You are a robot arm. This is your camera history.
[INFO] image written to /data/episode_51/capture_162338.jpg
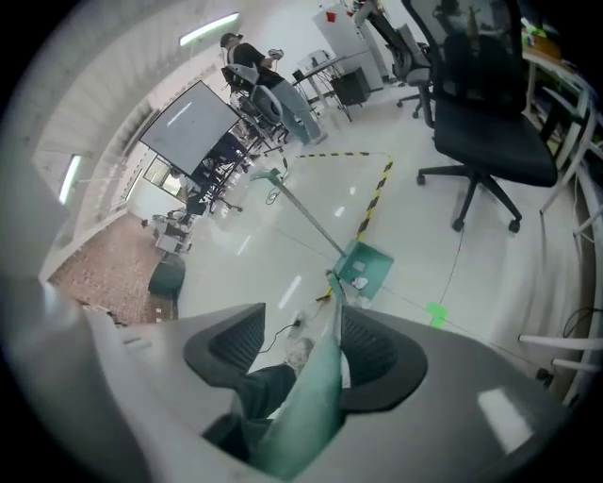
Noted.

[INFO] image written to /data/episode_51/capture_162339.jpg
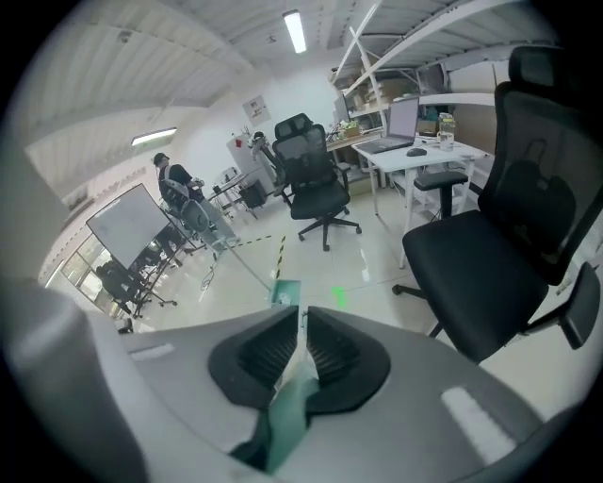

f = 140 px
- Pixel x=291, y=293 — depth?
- 1.12 metres
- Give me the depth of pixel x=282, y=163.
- 1.33 metres
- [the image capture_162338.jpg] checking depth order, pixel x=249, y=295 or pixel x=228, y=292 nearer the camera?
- pixel x=249, y=295
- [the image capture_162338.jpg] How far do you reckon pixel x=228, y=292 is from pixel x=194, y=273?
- 1.51 metres
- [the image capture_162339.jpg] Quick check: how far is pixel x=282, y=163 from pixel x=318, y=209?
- 0.68 metres
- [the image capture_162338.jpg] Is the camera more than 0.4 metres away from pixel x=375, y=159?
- yep
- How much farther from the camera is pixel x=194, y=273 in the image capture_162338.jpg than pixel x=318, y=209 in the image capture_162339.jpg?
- 1.12 metres
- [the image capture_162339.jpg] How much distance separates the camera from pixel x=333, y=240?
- 1.42 metres
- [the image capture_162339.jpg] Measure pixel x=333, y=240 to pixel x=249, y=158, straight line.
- 2.83 metres
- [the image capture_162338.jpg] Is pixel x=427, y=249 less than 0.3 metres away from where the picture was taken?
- nope
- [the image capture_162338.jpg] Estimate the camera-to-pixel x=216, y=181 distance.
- 3.24 metres
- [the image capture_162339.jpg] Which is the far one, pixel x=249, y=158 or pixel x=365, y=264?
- pixel x=249, y=158
